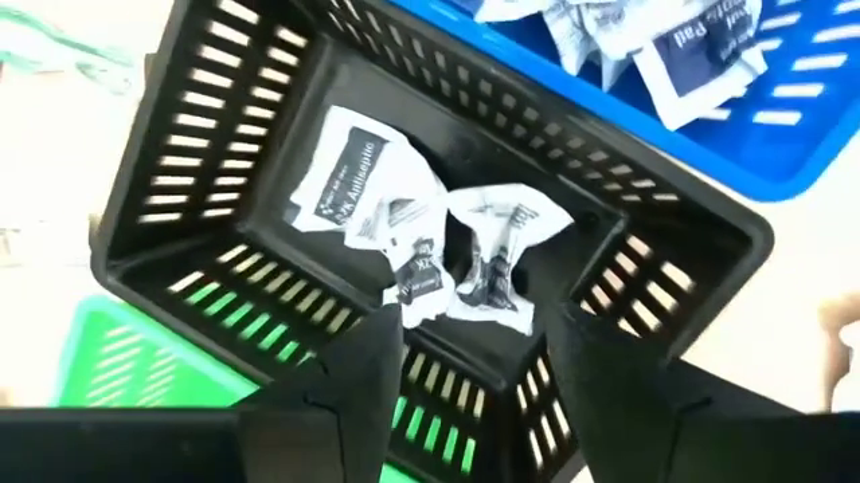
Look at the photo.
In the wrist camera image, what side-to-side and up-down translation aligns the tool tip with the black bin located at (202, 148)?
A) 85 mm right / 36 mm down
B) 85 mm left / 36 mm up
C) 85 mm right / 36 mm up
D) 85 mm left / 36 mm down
B
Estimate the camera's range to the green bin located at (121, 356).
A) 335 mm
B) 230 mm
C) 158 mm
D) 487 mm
C
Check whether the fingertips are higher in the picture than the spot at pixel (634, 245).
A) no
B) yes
A
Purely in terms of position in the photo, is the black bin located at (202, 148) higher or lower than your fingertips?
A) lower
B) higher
B
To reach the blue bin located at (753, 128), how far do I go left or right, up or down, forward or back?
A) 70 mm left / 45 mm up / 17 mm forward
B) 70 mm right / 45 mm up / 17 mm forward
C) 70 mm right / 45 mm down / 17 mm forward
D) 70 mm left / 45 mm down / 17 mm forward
B
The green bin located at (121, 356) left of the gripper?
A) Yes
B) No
A
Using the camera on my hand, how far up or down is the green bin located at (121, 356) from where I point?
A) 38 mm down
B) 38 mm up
A
